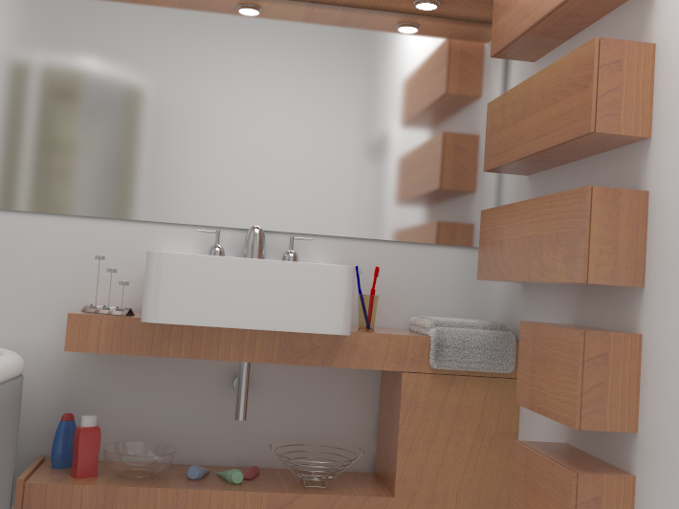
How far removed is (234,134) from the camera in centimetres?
316

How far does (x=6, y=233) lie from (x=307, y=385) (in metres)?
1.23

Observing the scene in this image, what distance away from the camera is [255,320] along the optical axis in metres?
2.62

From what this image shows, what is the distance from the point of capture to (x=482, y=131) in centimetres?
330

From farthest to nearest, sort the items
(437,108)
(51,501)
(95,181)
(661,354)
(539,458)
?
(437,108)
(95,181)
(51,501)
(539,458)
(661,354)

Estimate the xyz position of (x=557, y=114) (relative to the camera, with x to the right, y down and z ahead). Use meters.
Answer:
(0.61, -0.39, 2.36)

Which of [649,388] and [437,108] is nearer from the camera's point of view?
[649,388]

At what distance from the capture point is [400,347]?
2878 mm

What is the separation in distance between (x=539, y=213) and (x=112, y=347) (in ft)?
4.61

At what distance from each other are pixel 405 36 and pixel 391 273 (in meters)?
0.92

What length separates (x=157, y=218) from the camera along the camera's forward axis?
3.11 metres

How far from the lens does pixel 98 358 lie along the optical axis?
3.08m

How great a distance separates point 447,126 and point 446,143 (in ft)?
0.21

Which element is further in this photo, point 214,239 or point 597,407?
point 214,239

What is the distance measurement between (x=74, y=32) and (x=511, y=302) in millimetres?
1882

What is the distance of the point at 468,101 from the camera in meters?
3.30

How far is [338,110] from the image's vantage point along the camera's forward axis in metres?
3.22

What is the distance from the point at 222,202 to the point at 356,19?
2.87 ft

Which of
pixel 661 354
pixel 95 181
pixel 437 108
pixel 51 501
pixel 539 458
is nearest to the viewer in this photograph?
pixel 661 354

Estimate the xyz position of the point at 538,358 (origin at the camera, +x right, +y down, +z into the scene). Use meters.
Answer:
(0.55, 0.29, 2.37)

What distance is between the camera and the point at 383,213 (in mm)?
3236

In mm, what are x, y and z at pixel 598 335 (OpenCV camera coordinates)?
(643, 200, 2126)
